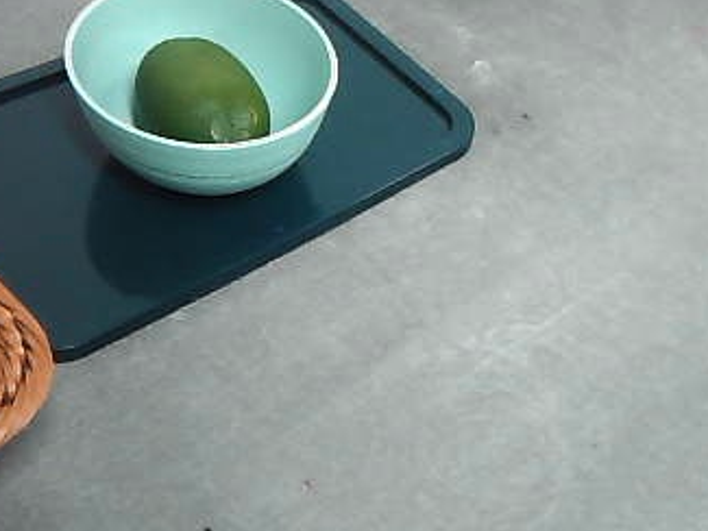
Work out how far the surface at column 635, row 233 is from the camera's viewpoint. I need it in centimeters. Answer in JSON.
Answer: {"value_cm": 50.8}
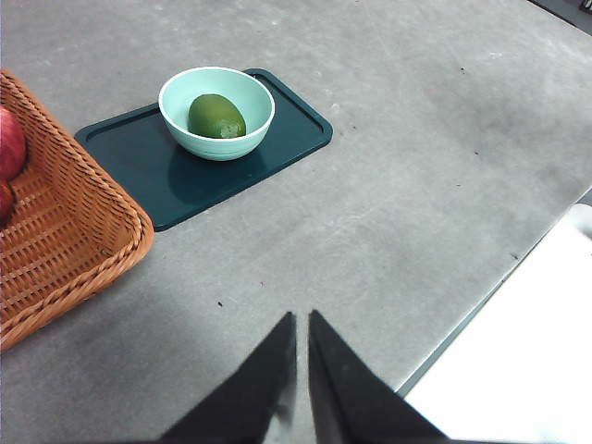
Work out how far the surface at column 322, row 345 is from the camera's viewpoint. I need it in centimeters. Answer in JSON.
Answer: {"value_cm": 9.8}
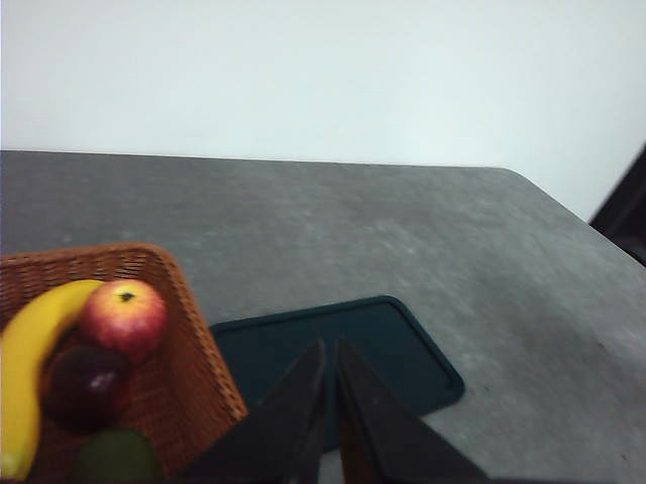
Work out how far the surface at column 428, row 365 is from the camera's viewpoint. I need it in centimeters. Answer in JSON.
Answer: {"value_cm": 54.4}
